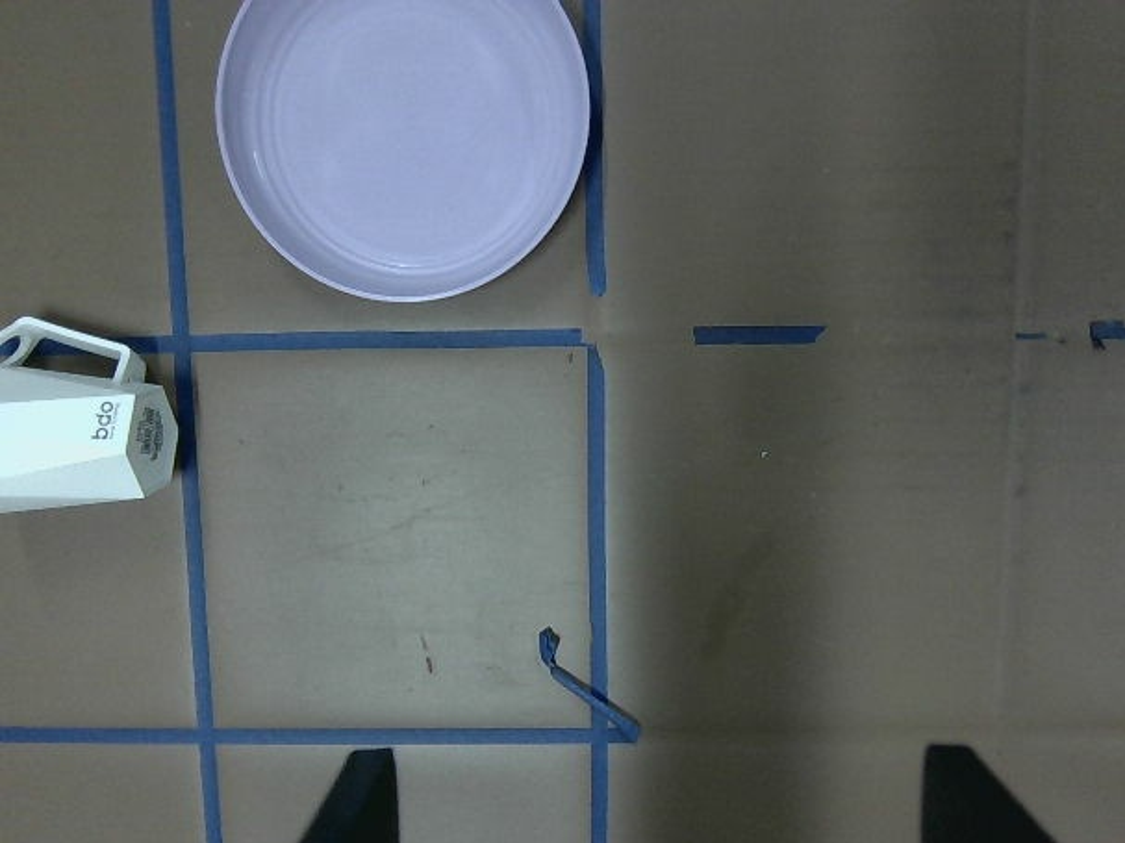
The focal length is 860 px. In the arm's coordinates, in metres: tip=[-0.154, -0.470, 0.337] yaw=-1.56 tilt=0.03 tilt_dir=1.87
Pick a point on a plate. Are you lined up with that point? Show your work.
Plate: pixel (401, 138)
Where the gripper would land: (635, 480)
Error right in the picture ≈ -0.129 m
Error up in the picture ≈ 0.192 m
Picture right, in the arm's axes = (cos(yaw), sin(yaw)) = (cos(-1.56), sin(-1.56)) = (0.011, -1.000)
Picture up, in the arm's axes = (-sin(yaw), cos(yaw)) = (1.000, 0.011)
Move = error right * picture right + error up * picture up = -0.129 * (0.011, -1.000) + 0.192 * (1.000, 0.011) = (0.191, 0.131) m
Goal = tip + move = (-0.154, -0.470) + (0.191, 0.131) = (0.037, -0.339) m
Distance to move = sqrt(0.191^2 + 0.131^2) = 0.232 m
Lined up (within 0.02 m)? 0.232 >= 0.02, so no
